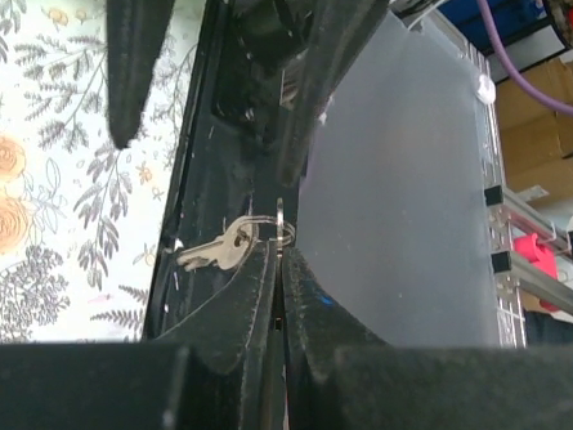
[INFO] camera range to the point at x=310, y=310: 9.4 cm
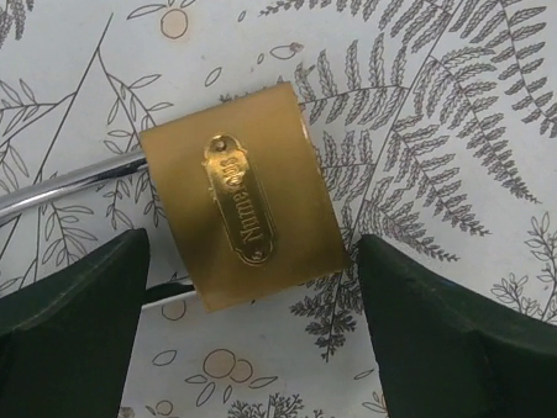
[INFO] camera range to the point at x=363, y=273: 14.1 cm
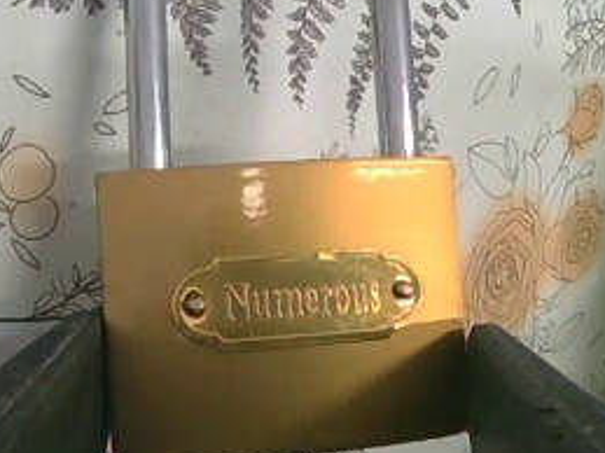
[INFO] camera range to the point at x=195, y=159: 17.3 cm
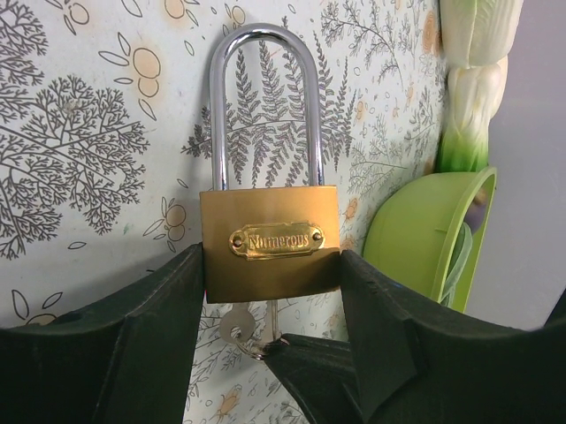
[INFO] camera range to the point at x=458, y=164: 47.7 cm
